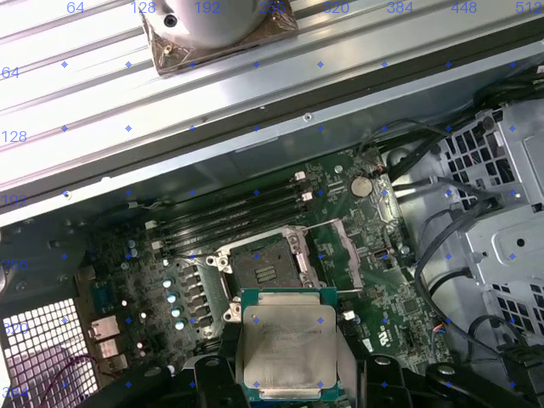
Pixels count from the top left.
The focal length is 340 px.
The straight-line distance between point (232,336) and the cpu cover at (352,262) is 20.3 centimeters.
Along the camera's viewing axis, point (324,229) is 32.6 centimeters out.
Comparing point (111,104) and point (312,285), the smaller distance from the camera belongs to point (312,285).
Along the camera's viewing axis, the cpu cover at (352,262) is 32.2 centimeters out.
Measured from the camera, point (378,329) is 31.8 centimeters away.
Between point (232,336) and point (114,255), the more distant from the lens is point (114,255).
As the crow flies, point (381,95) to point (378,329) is 22.6 centimeters.
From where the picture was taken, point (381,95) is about 18.3 centimeters away.
